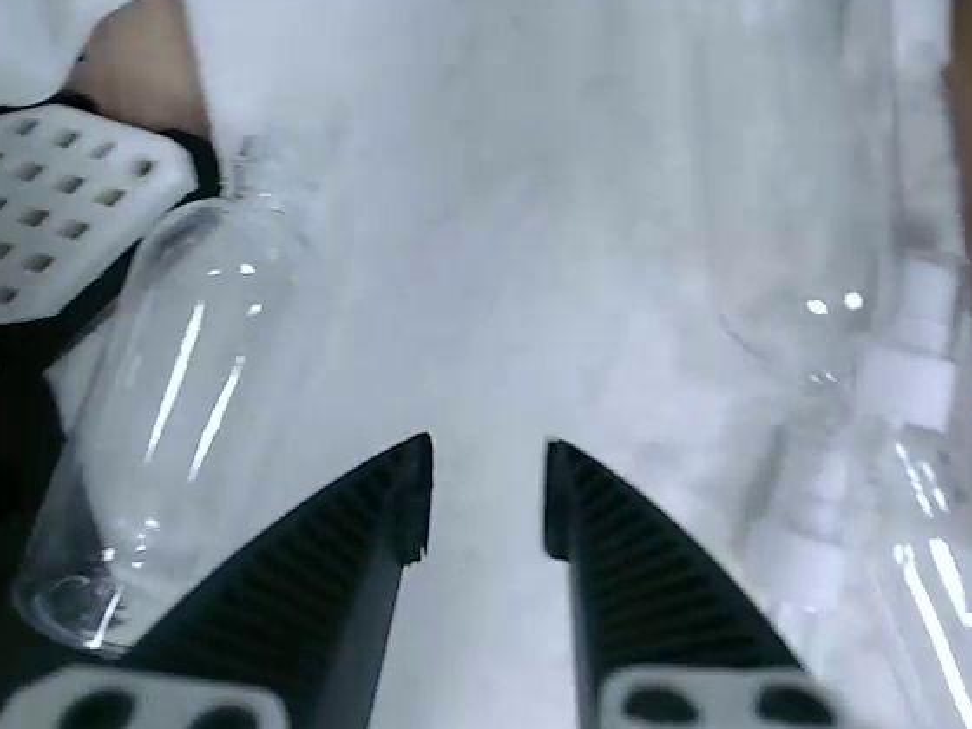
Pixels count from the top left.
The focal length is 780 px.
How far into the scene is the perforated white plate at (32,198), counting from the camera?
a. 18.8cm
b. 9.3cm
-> a
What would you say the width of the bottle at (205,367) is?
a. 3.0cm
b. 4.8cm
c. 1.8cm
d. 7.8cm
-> b
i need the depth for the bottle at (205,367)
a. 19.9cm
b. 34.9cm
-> a
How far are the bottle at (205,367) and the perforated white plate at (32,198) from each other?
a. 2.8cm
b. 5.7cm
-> b
